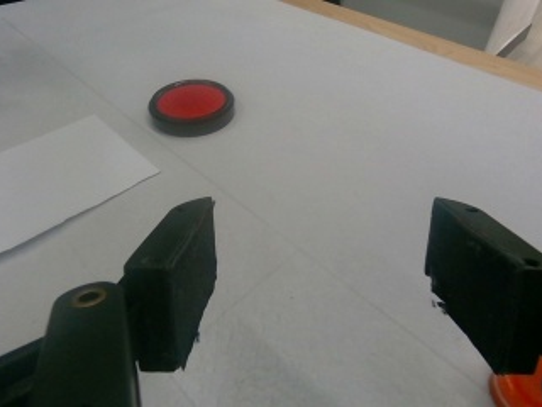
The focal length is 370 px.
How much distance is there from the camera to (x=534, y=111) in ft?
1.01

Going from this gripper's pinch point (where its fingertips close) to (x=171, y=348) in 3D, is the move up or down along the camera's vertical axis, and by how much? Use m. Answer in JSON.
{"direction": "down", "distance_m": 0.022}

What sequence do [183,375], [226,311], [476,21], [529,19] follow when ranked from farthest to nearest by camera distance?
[529,19], [476,21], [226,311], [183,375]

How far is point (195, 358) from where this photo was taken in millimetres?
170

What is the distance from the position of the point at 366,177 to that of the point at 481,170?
0.09m

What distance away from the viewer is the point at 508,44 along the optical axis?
1.72 metres

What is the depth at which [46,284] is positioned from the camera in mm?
200

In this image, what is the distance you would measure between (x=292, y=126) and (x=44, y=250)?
191 mm

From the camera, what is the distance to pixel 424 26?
1590 mm

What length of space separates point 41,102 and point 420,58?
37.1 cm

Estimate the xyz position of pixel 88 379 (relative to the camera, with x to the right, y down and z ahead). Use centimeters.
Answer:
(-2.4, 2.4, 5.0)

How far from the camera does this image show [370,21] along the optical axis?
514 mm

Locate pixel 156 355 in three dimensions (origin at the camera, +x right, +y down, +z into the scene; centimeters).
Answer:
(-2.2, 3.0, 7.3)

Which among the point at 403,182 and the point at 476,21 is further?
the point at 476,21

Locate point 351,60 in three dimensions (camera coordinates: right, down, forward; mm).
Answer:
(85, -151, 384)

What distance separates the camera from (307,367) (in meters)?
0.17

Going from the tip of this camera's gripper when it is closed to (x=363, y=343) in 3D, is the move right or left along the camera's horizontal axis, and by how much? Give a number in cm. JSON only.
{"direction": "right", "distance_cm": 2.9}

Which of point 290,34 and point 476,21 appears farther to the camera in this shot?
point 476,21

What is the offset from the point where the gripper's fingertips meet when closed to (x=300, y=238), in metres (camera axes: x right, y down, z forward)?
(0.003, 0.014, 0.106)

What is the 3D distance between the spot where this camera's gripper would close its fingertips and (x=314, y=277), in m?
0.09

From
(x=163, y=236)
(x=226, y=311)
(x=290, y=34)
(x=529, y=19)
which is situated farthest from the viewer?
(x=529, y=19)

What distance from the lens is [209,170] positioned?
26.3 cm

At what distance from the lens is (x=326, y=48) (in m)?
0.41

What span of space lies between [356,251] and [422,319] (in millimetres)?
50

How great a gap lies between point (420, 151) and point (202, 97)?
0.18 m

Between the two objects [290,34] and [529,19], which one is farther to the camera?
[529,19]
